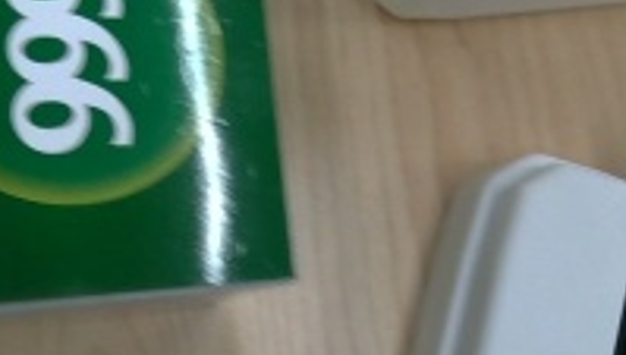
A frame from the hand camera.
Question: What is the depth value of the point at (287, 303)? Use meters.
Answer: Its depth is about 0.196 m.

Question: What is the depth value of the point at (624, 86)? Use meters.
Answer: Its depth is about 0.252 m.

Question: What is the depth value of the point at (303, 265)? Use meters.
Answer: Its depth is about 0.200 m.

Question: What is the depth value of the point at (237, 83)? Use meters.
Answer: Its depth is about 0.125 m.

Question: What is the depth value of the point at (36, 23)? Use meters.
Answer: Its depth is about 0.115 m.

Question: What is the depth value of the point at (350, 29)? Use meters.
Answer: Its depth is about 0.222 m.

